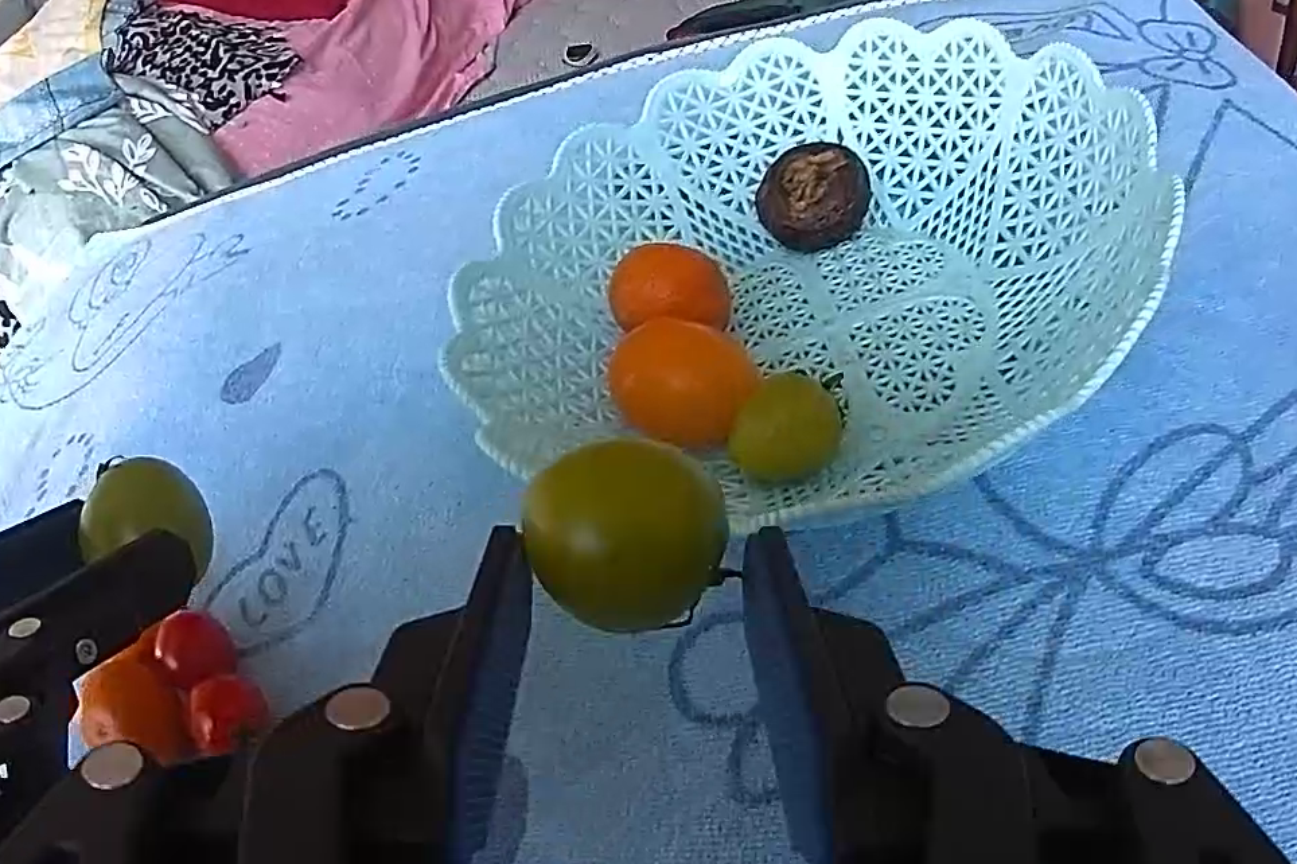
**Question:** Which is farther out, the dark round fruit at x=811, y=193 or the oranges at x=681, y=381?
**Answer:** the dark round fruit

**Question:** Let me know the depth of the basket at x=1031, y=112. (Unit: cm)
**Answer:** about 24 cm

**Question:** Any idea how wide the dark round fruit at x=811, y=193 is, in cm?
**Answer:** about 4 cm

